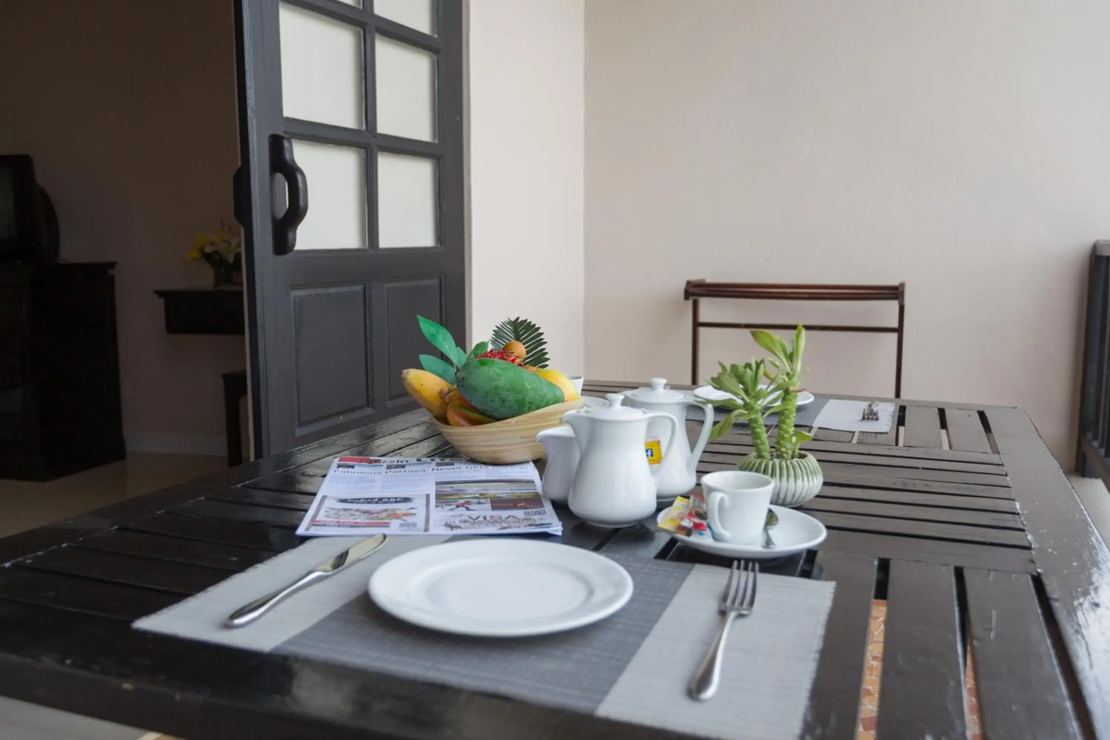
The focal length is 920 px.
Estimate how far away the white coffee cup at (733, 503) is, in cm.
85.1
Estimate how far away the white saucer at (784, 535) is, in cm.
86.3
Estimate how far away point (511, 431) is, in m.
1.200
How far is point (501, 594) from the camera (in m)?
0.734
